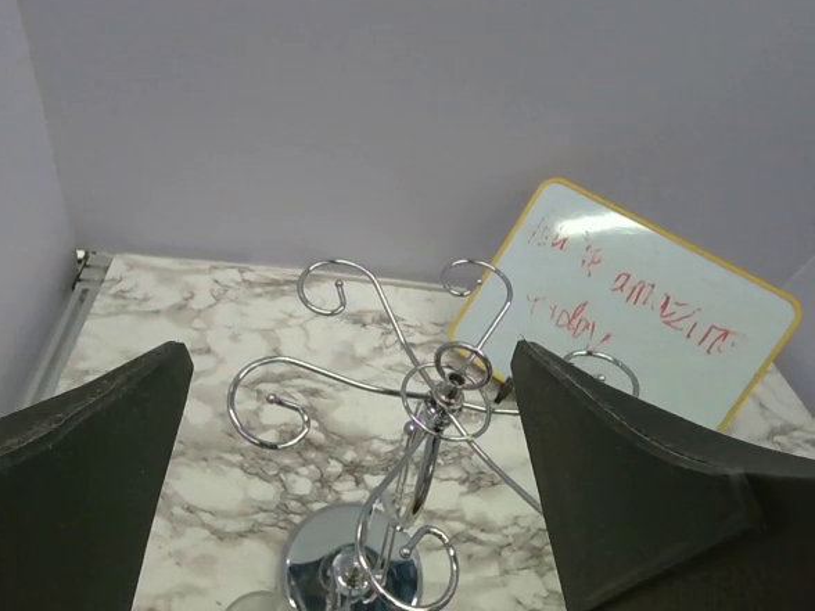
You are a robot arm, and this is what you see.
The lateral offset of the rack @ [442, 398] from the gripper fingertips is 0.05 m to the right.
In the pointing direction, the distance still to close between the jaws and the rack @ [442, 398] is 0.07 m.
